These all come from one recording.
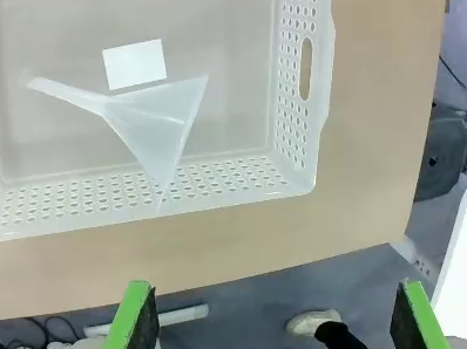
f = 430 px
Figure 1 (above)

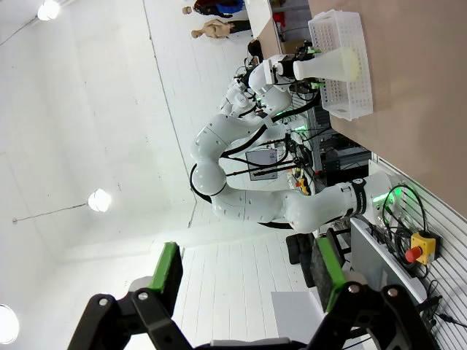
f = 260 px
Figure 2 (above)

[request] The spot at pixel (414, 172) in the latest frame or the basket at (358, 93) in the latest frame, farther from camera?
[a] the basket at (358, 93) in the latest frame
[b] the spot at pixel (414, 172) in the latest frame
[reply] [a] the basket at (358, 93) in the latest frame
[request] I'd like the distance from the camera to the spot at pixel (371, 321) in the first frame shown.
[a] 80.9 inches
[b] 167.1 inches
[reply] [a] 80.9 inches
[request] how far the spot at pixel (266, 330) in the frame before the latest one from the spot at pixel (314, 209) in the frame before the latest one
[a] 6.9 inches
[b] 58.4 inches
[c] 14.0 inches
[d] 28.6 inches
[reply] [b] 58.4 inches
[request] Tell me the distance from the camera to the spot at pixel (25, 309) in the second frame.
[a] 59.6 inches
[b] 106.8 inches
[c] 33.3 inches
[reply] [b] 106.8 inches
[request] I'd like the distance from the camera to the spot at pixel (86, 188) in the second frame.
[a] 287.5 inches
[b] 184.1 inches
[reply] [b] 184.1 inches
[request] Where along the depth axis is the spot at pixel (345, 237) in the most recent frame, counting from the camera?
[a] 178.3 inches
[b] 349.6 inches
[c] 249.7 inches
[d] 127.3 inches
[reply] [d] 127.3 inches
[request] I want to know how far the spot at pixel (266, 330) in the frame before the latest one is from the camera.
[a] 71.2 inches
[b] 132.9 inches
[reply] [a] 71.2 inches
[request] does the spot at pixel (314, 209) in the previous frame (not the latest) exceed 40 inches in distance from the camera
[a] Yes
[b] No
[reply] [b] No
